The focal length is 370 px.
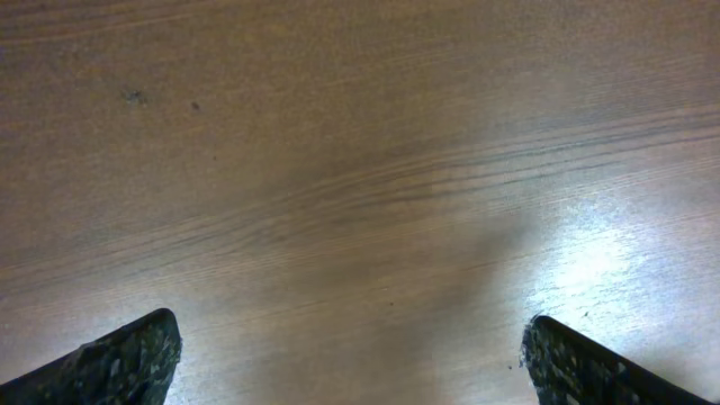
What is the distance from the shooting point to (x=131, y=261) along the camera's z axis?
282 mm

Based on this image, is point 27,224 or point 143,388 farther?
point 27,224

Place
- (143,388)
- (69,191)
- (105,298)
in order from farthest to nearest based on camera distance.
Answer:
(105,298)
(69,191)
(143,388)

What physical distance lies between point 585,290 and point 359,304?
212 mm

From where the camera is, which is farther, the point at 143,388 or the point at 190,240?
the point at 190,240

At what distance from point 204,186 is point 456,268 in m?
0.215

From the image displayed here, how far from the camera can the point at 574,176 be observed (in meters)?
0.303

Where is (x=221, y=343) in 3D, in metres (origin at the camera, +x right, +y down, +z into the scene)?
(-0.120, 0.120, 0.310)

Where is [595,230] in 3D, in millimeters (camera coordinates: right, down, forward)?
(207, 24, 320)

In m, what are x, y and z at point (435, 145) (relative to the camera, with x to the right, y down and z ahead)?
(0.057, -0.044, 0.283)

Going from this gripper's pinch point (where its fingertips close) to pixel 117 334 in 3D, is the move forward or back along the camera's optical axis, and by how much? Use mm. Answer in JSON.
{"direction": "back", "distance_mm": 20}

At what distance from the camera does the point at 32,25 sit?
232mm

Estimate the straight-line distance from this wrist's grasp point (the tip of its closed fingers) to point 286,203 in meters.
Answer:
0.198

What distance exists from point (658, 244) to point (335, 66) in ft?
1.082

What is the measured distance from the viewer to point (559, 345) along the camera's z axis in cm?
8.3

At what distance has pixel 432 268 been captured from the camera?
0.312 metres

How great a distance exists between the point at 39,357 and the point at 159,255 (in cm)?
13.5

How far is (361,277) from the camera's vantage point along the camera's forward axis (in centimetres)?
30.7

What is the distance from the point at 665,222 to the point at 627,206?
0.147 feet

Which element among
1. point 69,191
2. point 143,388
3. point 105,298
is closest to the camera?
point 143,388

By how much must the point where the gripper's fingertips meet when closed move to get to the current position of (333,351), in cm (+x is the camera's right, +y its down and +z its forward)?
(-2.4, 9.9, 23.0)

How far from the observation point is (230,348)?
31.2 centimetres

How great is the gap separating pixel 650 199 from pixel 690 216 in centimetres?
4.7

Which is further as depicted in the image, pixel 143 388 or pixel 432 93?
pixel 432 93

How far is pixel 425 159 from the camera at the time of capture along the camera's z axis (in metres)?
0.285

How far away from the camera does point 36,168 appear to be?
0.255m

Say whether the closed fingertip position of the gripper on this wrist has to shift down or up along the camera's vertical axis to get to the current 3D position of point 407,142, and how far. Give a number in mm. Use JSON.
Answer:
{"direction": "up", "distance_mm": 80}
